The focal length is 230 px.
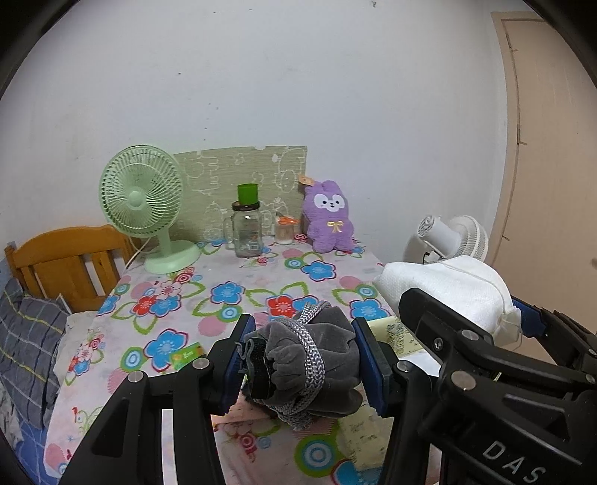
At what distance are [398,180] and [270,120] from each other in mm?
492

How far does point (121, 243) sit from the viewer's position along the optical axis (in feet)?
1.918

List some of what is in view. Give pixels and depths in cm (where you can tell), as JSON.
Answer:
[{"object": "purple plush bunny", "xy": [330, 216], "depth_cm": 63.1}, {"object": "green desk fan", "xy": [144, 198], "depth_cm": 39.0}, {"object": "green cup", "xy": [247, 193], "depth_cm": 53.9}, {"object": "grey velvet pouch", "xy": [312, 368], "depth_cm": 7.7}, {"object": "flowered tablecloth", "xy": [224, 295], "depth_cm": 46.0}, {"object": "glass jar", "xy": [247, 235]}]

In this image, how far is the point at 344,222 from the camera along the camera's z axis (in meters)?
0.644

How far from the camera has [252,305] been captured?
1.431 ft

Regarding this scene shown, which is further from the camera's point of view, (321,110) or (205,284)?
(321,110)

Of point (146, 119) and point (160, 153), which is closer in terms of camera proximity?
point (160, 153)

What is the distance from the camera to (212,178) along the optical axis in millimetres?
624

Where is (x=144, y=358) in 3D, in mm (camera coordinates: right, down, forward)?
(-260, 163, 292)

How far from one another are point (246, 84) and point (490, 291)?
2.348 ft

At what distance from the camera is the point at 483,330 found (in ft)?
0.199

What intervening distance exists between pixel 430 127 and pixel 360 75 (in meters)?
0.336

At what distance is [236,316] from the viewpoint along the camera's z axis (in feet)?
1.331

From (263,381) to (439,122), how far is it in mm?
999

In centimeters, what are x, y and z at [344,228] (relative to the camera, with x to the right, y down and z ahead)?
(12.4, -9.0, 63.9)

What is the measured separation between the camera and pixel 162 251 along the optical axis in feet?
1.827

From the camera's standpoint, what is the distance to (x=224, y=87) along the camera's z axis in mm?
493
